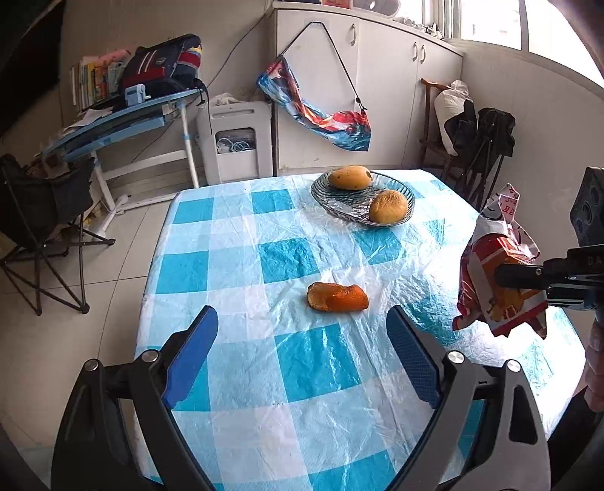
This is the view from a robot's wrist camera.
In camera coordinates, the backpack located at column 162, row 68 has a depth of 547 millimetres.
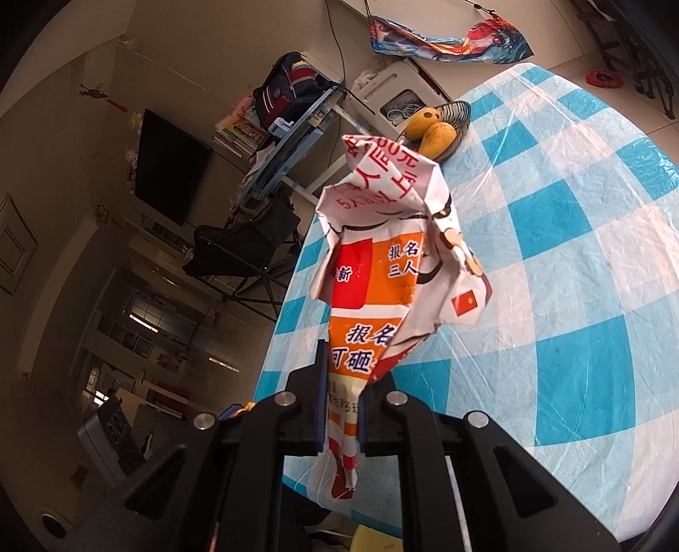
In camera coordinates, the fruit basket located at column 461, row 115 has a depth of 252 millimetres.
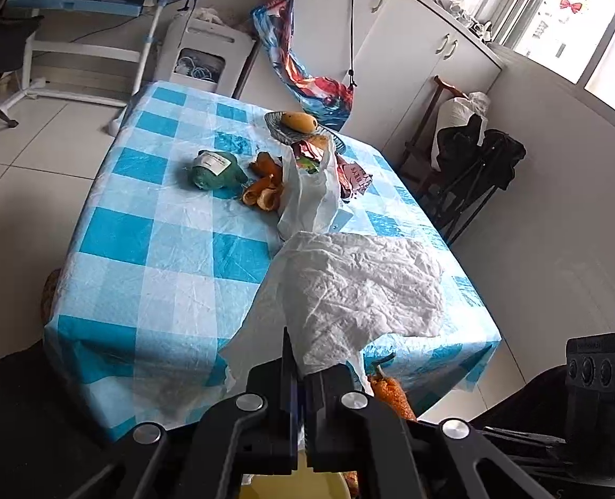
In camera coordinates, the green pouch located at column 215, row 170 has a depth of 325 millimetres.
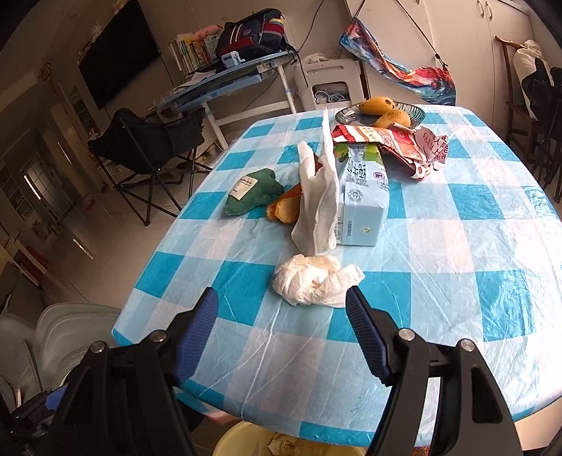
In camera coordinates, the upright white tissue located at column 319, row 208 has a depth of 156 millimetres.
